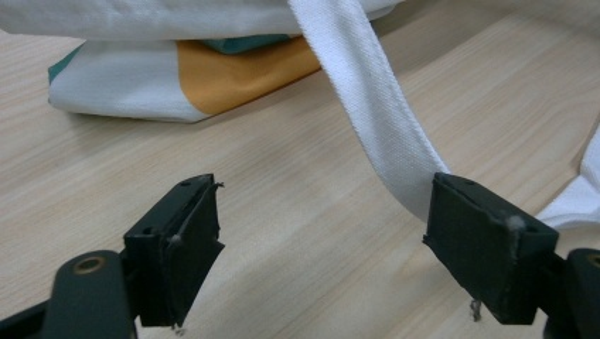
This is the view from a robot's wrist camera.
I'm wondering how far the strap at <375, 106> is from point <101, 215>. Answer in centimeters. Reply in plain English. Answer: Point <101, 215> and the strap at <375, 106> are 13.0 cm apart.
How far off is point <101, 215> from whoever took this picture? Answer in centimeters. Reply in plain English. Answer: Point <101, 215> sits 14.1 cm from the camera.
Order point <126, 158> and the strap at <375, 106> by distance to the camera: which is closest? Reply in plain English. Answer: Point <126, 158> and the strap at <375, 106> differ in depth, and the closer of them is the strap at <375, 106>.
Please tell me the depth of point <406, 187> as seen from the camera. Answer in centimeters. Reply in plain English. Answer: The distance between the camera and point <406, 187> comes out to 9.5 cm.
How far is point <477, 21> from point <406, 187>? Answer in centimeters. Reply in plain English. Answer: The real-world distance between point <477, 21> and point <406, 187> is approximately 21.2 cm.
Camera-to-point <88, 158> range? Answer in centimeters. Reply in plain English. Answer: The camera is separated from point <88, 158> by 15.7 cm.
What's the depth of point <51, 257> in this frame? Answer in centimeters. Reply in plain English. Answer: The z-distance from the camera to point <51, 257> is 12.9 cm.
